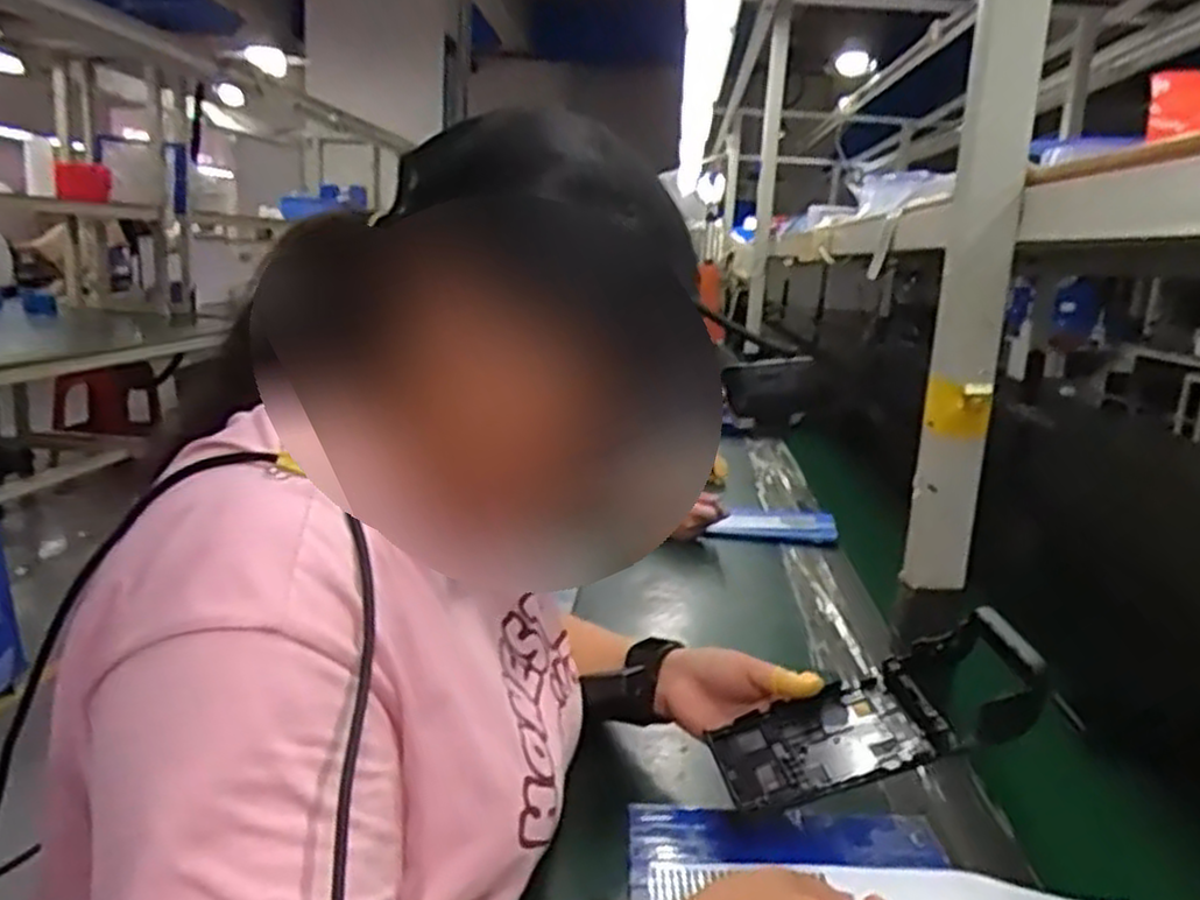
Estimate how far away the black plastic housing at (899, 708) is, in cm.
60.2
